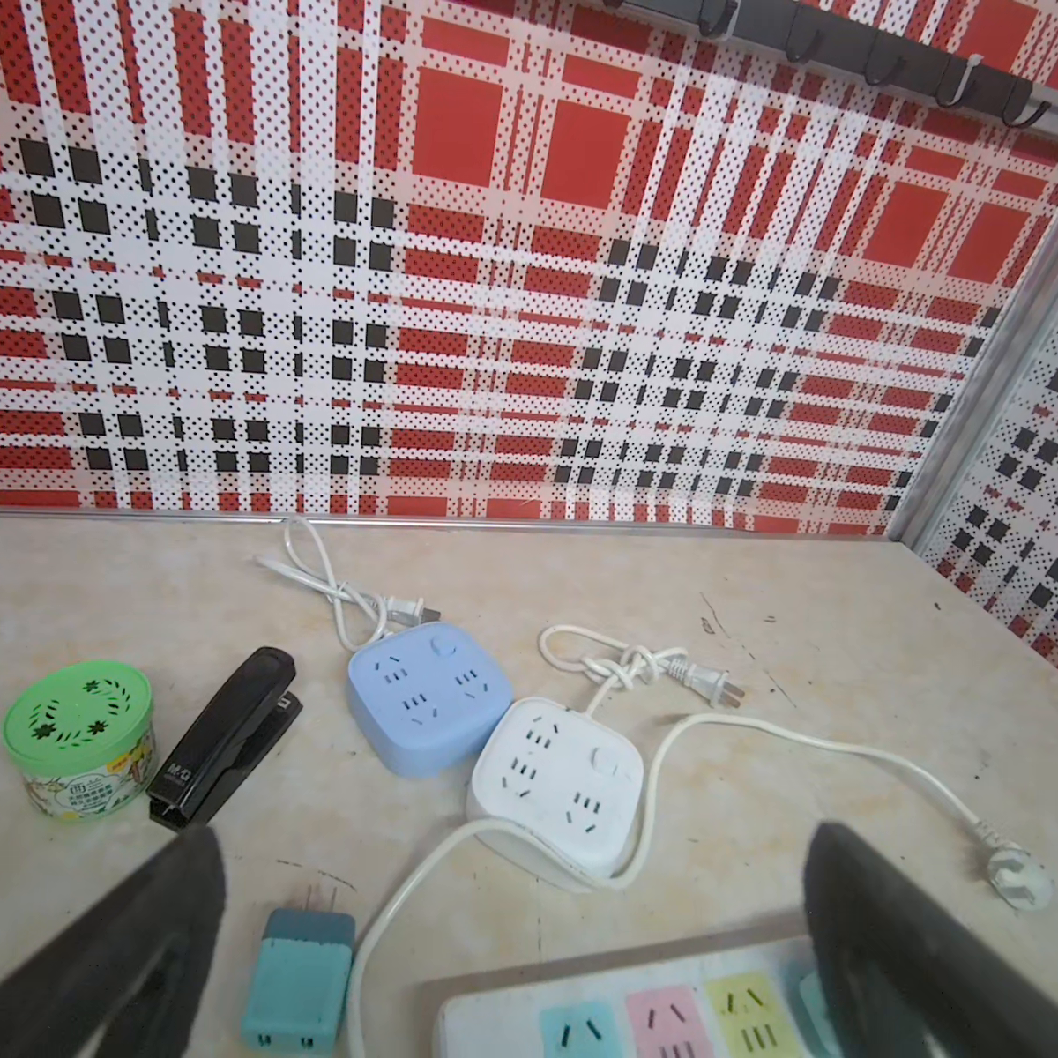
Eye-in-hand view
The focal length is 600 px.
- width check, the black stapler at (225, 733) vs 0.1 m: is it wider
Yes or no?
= No
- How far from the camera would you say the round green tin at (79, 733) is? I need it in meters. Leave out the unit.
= 0.32
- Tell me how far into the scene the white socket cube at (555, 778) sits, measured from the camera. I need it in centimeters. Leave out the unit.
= 37
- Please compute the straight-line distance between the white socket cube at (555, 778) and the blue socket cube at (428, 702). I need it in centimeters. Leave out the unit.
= 10
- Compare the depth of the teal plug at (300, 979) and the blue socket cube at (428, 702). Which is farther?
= blue socket cube
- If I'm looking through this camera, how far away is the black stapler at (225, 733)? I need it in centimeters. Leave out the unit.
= 34
